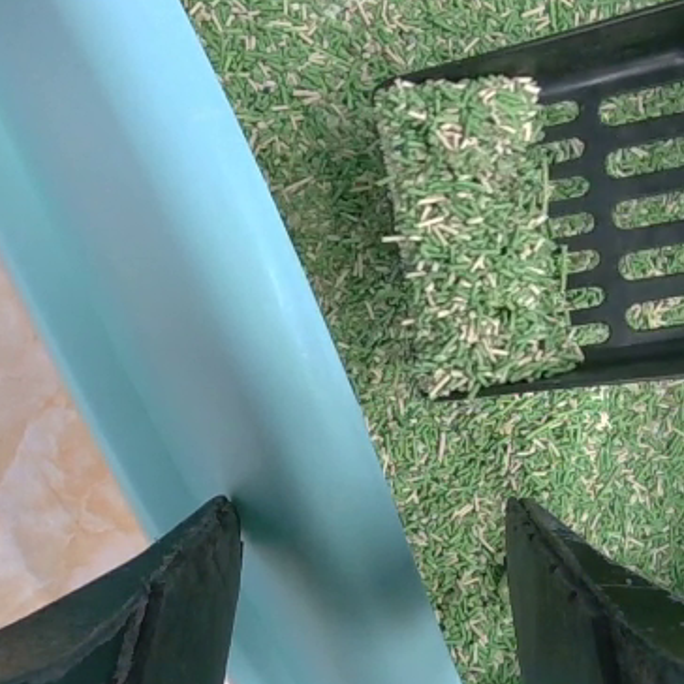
<question>Is the measured width of the green granular litter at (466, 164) below 8 centimetres?</question>
<answer>yes</answer>
<question>Would the green granular litter have to shift to the right or to the left to be centred horizontally in the shot?</question>
<answer>left</answer>
